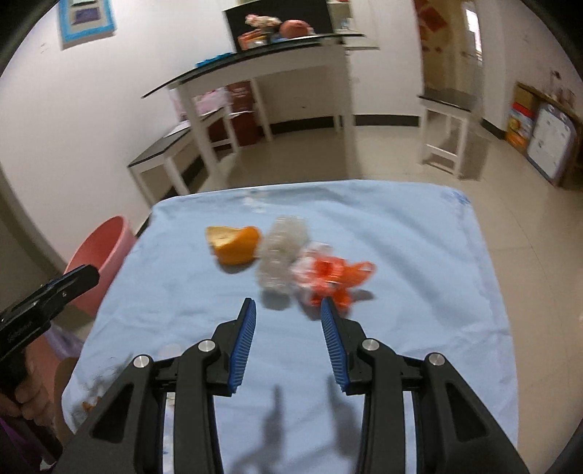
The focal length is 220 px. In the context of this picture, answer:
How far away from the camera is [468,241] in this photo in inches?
7.93

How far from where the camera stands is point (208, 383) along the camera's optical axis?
0.061 m

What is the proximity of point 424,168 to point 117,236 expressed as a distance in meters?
1.493

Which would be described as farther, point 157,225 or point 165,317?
point 157,225

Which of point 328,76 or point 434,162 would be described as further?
point 328,76

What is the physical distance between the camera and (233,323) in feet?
0.308

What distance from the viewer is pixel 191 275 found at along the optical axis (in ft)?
0.879

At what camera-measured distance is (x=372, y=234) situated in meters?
0.245

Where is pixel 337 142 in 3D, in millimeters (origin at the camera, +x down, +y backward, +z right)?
(-795, -1538, 356)

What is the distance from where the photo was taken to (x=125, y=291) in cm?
26.8

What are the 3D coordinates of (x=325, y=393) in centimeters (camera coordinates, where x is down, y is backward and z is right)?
(11.4, -14.8, 2.8)

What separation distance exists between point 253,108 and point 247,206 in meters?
1.690

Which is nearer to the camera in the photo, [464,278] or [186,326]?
[464,278]

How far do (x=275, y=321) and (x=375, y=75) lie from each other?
2.010m

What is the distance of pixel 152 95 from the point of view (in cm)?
105.2

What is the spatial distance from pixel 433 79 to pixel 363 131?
183.7 centimetres

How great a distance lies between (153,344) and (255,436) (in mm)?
158

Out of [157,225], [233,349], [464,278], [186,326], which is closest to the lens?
[233,349]

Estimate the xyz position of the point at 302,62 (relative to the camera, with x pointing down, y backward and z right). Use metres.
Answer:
(-0.614, -0.559, 0.043)

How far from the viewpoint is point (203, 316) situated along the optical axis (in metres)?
0.224

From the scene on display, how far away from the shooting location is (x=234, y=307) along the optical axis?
0.225 metres

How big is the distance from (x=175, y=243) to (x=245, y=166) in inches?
53.73

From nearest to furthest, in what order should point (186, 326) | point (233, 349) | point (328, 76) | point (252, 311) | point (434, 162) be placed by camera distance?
point (233, 349), point (252, 311), point (186, 326), point (434, 162), point (328, 76)
